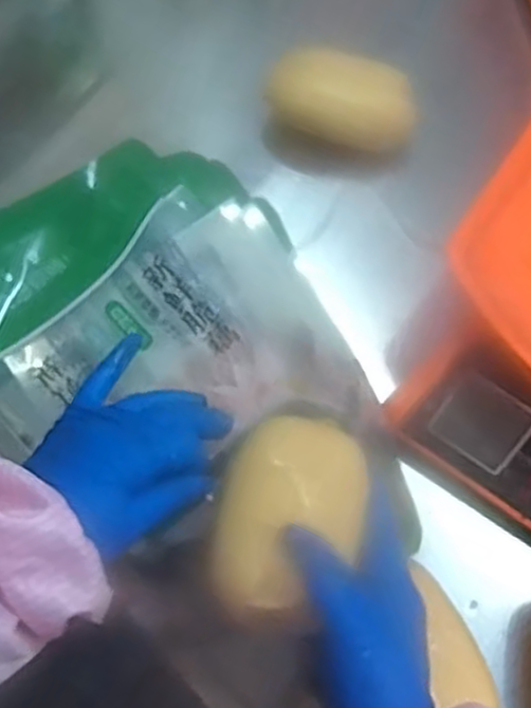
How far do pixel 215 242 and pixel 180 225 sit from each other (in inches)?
1.21

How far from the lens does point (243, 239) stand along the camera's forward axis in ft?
2.041

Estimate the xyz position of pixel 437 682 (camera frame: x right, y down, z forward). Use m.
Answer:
(0.106, 0.204, 0.508)

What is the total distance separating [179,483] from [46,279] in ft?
0.745

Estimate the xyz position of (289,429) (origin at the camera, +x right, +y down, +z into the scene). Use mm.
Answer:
(13, 42, 452)

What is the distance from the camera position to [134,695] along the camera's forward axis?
24.33 inches

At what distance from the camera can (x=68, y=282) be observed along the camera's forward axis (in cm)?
60.5

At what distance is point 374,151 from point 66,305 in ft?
0.910

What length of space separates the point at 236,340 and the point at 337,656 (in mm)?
227

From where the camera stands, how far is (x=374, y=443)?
0.561 meters

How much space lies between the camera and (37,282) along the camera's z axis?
59.6 cm

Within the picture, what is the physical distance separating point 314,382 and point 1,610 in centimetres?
23.9

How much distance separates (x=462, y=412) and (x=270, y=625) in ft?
0.691

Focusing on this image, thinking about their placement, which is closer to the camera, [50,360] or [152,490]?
[152,490]

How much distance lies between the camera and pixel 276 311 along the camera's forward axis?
0.608 meters

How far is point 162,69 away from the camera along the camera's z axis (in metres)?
1.205

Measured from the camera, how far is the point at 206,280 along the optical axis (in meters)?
0.620

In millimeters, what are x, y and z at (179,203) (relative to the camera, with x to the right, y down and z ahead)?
(-69, -120, 619)

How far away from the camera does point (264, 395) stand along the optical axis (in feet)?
1.716

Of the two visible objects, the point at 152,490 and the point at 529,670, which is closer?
the point at 152,490
